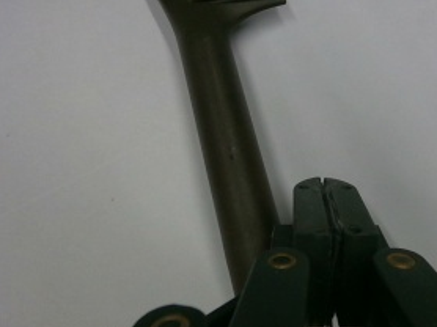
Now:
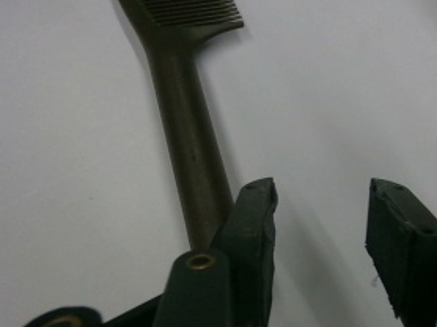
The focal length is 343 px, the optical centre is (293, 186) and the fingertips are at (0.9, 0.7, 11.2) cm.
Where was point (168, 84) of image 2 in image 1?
[202, 69]
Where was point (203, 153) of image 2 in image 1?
[242, 151]
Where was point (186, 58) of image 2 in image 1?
[221, 40]
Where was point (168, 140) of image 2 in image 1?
[201, 135]
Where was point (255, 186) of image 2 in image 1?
[307, 186]
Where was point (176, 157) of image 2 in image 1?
[211, 156]
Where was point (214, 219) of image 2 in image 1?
[255, 230]
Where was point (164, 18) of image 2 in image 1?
out of view
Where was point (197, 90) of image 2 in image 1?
[233, 77]
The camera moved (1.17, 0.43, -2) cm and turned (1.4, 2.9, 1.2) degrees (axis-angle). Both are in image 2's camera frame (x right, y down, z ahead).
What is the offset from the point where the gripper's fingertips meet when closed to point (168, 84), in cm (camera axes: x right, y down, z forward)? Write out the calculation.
Match in image 1: (202, 69)
Lens distortion: small
With the camera's turn undone = (202, 69) rotated by (-1.4, -2.9, -1.2) degrees = (182, 79)
Disparity in x = 182 - 168 = 14 px
Pixels from centre = 182 - 293 = -111 px
Depth = (focal length × move right - pixels from centre × move ahead) / disparity = (343 × 1.17 - (-111) × (-2)) / 14 = (401.31 - 222) / 14 = 179.31 / 14 = 12.8 cm
Right of the camera = (x - centre x) × depth / focal length = (168 - 293) × 12.8 / 343 = -4.7 cm
Down from the camera = (y - centre y) × depth / focal length = (84 - 186) × 12.8 / 343 = -3.8 cm
Offset = (right, down, depth) - fingertips = (-4.7, -3.8, 12.8) - (0.9, 0.7, 11.2) = (-5.6, -4.5, 1.6) cm
Between the fingers? no
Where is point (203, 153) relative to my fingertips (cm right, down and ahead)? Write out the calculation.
Match in image 1: (242, 151)
Lens distortion: small
With the camera's turn undone = (242, 151) rotated by (-1.4, -2.9, -1.2) degrees = (224, 160)
Disparity in x = 224 - 203 = 21 px
Pixels from centre = 224 - 293 = -69 px
Depth = (focal length × move right - pixels from centre × move ahead) / disparity = (343 × 1.17 - (-69) × (-2)) / 21 = (401.31 - 138) / 21 = 263.31 / 21 = 12.5 cm
Right of the camera = (x - centre x) × depth / focal length = (203 - 293) × 12.5 / 343 = -3.3 cm
Down from the camera = (y - centre y) × depth / focal length = (153 - 186) × 12.5 / 343 = -1.2 cm
Offset = (right, down, depth) - fingertips = (-3.3, -1.2, 12.5) - (0.9, 0.7, 11.2) = (-4.2, -1.9, 1.3) cm
Between the fingers? no
